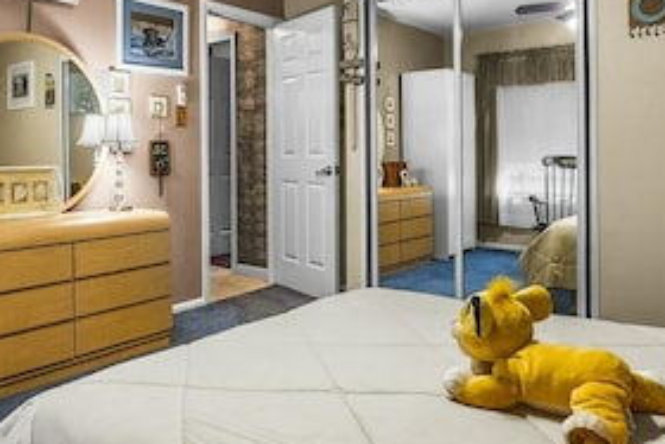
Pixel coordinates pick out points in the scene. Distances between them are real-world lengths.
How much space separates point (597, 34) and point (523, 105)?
506 millimetres

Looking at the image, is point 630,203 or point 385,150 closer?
point 630,203

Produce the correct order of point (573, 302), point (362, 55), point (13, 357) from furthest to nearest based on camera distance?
point (362, 55)
point (573, 302)
point (13, 357)

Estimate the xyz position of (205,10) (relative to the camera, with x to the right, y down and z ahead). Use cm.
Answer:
(-97, -160, 427)

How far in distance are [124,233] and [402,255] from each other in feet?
5.76

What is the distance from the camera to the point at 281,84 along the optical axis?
15.6ft

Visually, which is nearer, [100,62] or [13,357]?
[13,357]

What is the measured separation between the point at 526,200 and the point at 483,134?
1.44ft

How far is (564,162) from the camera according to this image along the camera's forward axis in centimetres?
335

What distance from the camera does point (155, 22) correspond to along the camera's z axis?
3.88m

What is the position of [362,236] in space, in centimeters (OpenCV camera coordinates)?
(16, 7, 409)

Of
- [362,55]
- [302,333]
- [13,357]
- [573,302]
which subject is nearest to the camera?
[302,333]

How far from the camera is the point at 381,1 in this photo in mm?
3866

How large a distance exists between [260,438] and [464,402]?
457mm

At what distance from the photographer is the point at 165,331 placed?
3.52 m

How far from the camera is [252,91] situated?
17.3 feet

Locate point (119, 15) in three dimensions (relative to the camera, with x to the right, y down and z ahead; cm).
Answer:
(-141, -136, 365)

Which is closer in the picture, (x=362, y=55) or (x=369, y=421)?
(x=369, y=421)

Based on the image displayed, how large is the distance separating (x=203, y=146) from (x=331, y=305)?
261cm

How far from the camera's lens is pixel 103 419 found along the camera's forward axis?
1.20m

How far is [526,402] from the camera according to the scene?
136 centimetres

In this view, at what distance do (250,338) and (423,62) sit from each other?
2552 mm

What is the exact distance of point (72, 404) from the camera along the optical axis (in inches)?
49.8
